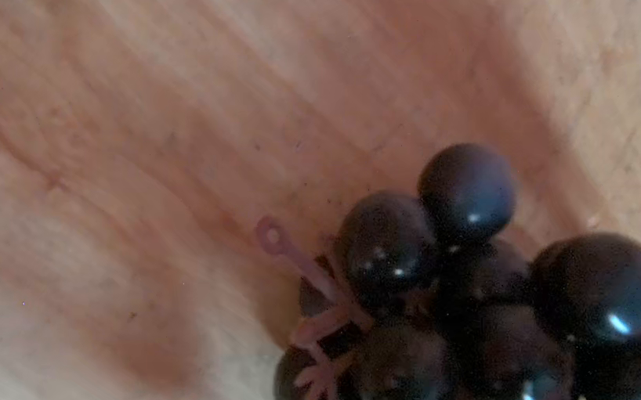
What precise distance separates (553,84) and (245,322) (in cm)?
9.8

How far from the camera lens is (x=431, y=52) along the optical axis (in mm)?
129

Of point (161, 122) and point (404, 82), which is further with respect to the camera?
point (404, 82)

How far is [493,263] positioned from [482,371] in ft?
0.063

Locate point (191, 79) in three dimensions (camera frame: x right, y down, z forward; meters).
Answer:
(-0.026, -0.023, 0.107)

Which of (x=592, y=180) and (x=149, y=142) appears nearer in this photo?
(x=149, y=142)

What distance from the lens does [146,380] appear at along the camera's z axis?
0.107 m

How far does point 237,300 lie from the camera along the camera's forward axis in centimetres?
11.3

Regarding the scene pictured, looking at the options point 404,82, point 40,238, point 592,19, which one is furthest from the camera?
point 592,19

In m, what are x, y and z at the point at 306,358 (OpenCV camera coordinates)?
(-0.003, 0.032, 0.112)

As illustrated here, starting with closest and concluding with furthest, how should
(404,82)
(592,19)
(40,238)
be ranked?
(40,238) → (404,82) → (592,19)

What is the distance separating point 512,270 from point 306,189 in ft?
0.148

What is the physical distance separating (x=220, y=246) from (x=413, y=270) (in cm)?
4.2

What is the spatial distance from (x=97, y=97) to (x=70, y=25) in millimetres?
13

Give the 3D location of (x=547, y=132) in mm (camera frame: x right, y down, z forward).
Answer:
(59, -16, 144)

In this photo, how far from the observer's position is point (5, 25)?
0.094 metres

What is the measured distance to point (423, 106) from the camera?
0.422ft

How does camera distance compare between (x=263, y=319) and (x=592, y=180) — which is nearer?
(x=263, y=319)

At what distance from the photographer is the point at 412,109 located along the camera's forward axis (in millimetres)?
128

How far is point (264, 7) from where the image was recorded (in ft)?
0.369

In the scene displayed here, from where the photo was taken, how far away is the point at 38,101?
97 millimetres

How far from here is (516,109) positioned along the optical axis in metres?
0.139
